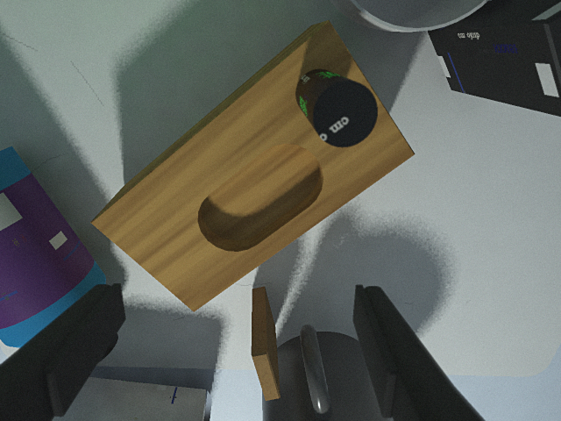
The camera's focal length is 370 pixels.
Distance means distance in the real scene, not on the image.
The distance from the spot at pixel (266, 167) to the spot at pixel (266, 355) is 9.7 centimeters.
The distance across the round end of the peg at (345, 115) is 1.9 centimeters.
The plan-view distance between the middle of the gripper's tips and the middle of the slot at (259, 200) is 0.7 centimeters.
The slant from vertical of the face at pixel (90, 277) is 4°.
